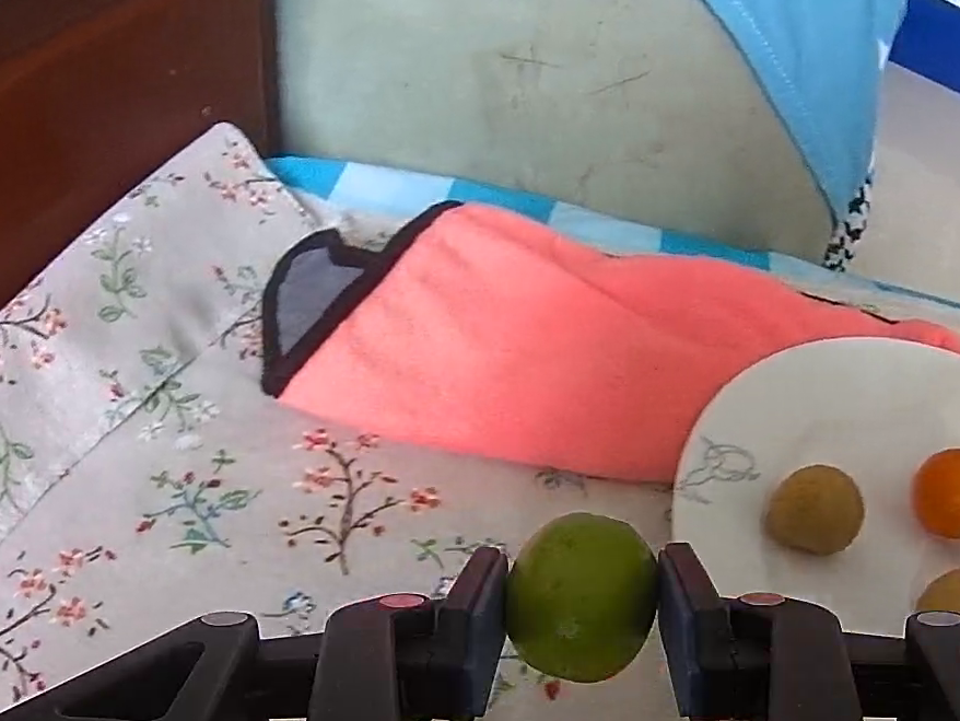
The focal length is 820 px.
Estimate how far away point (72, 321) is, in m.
0.262
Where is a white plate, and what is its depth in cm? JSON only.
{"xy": [852, 402], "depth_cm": 30.3}
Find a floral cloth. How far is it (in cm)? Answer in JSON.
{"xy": [75, 402], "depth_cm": 25.7}
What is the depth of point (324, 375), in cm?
26.2
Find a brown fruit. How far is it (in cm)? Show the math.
Position in the image: (814, 511)
Opposite edges: (801, 552), (830, 465)
Size in pixels = √((830 - 801)² + (552 - 465)²) = 92 px
True size ≈ 2.9 cm
Distance = focal length × true size / size in pixels = 820 × 2.9 / 92 = 25.8 cm
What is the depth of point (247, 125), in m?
0.400
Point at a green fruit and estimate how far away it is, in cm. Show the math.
Position in the image: (581, 593)
Opposite edges: (580, 512), (580, 683)
Size in pixels = 683 - 512 = 171 px
True size ≈ 3.0 cm
Distance = focal length × true size / size in pixels = 820 × 3.0 / 171 = 14.4 cm
